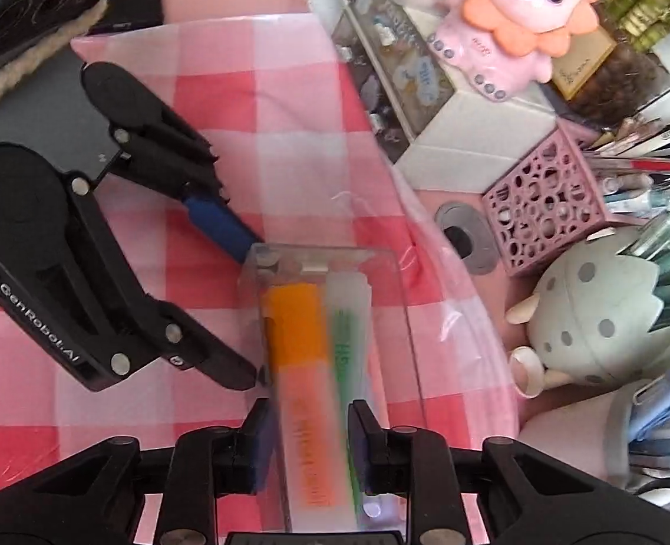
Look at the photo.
How far does the camera sit from the surface at (x=411, y=146)?
10.3in

Please compute the straight-line distance between the surface at (x=293, y=145) and the surface at (x=567, y=210).
7.3in

Which is closer: the surface at (x=636, y=301), the surface at (x=293, y=145)?
the surface at (x=636, y=301)

